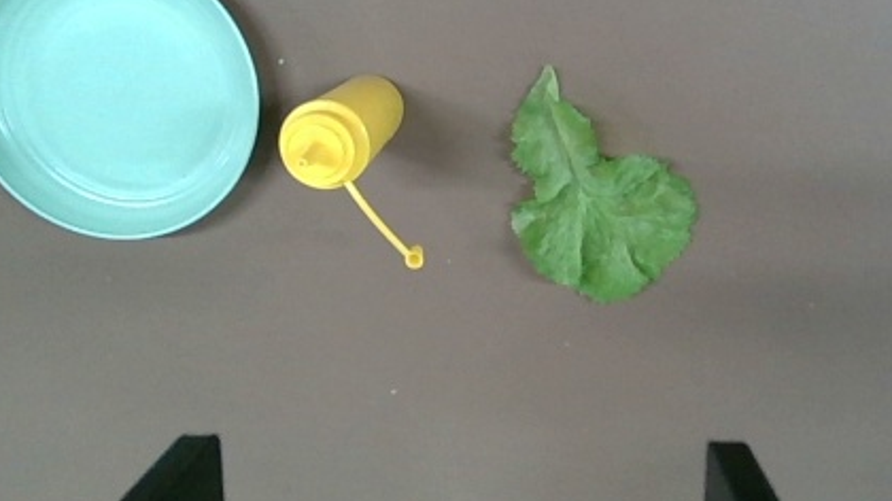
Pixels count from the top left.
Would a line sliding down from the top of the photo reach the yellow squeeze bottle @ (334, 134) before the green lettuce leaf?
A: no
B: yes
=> B
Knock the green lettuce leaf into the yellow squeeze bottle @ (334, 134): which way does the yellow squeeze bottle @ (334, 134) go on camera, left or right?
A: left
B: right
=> A
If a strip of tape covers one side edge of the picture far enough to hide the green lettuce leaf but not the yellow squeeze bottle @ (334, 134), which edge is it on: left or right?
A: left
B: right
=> B
